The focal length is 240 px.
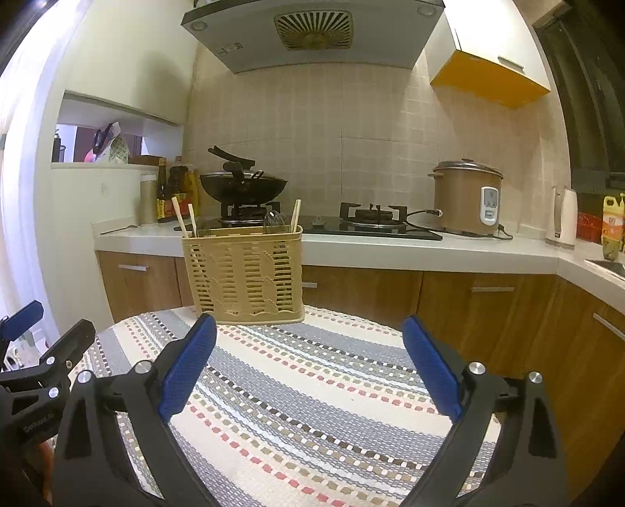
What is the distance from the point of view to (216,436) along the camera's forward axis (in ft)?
0.53

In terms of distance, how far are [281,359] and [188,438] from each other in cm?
15.8

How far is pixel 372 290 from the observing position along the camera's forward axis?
506 mm

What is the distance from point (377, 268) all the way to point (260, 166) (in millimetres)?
805

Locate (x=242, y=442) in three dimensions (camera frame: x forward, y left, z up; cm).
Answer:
(16.0, 6.2, -17.0)

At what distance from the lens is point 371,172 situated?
0.99 m

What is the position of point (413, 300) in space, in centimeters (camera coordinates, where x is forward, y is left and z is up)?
(49.9, -23.0, -10.6)

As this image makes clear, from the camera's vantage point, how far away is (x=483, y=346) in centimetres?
50.1

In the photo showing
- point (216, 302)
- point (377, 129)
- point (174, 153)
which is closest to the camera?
point (216, 302)

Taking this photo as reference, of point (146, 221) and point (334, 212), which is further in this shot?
point (334, 212)

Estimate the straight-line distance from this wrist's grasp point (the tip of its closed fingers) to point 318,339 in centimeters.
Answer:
21.8

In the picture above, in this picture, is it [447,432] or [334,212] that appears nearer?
[447,432]

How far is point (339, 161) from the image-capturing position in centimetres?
99.7

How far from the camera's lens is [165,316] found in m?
0.37

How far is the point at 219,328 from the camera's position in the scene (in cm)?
35.1

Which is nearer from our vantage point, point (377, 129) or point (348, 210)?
point (348, 210)

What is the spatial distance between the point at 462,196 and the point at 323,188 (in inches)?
23.23

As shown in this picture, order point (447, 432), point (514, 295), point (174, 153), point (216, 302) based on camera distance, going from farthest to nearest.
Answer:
point (174, 153), point (514, 295), point (216, 302), point (447, 432)

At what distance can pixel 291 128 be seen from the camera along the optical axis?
0.99 metres

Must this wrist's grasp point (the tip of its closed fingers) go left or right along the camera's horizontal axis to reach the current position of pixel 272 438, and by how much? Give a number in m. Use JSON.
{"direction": "left", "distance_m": 0.036}

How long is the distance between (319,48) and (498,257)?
1011 mm

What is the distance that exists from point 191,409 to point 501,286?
0.66 metres

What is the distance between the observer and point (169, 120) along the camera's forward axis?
89.8cm

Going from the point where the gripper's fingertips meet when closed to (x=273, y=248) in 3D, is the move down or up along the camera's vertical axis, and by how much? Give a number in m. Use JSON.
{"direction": "up", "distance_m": 0.044}

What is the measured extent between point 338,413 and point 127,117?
124.7 centimetres

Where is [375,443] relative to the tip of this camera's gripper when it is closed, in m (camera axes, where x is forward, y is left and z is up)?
(0.029, -0.056, -0.133)

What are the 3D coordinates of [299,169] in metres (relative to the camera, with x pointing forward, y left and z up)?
(1.026, 0.052, 0.378)
